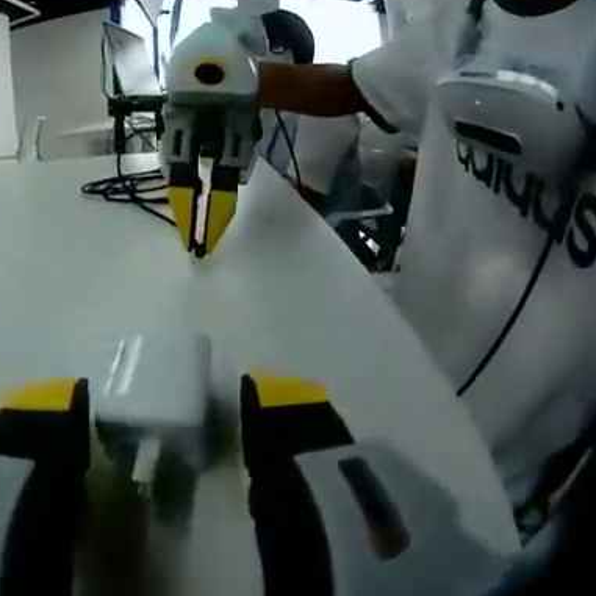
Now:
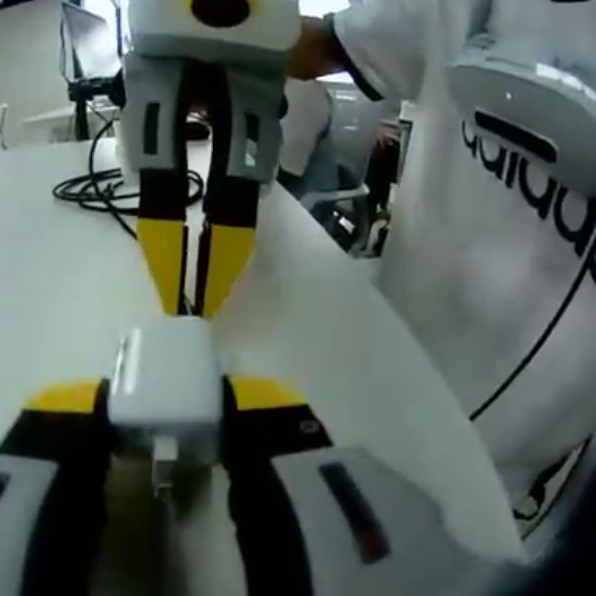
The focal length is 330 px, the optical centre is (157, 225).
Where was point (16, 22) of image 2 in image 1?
[56, 37]
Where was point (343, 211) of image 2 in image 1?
[368, 231]
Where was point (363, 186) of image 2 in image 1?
[387, 206]
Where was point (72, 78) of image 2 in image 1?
[112, 94]
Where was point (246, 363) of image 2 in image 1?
[253, 331]
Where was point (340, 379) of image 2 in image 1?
[331, 348]
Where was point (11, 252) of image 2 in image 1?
[57, 244]
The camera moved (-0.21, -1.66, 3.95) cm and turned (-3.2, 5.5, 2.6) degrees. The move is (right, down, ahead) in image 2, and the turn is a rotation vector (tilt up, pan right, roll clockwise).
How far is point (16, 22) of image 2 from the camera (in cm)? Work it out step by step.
Same point in image 1: (56, 37)
Lens distortion: too large to triangulate
Depth: about 423.7 cm
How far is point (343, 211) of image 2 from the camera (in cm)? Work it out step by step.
Same point in image 1: (368, 231)
Lens distortion: too large to triangulate
Depth: about 112.4 cm
